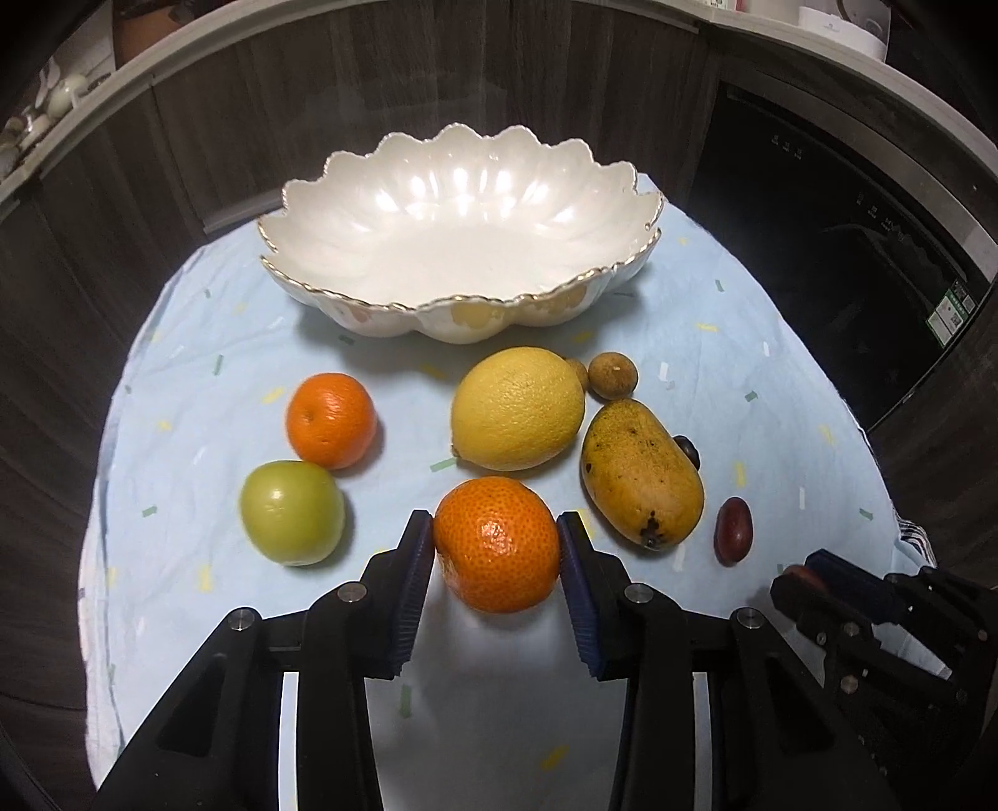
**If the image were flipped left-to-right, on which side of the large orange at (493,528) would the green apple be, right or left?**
right

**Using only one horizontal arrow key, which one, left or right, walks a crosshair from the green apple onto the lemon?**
right

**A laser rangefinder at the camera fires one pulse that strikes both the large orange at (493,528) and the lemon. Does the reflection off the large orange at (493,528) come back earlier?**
yes

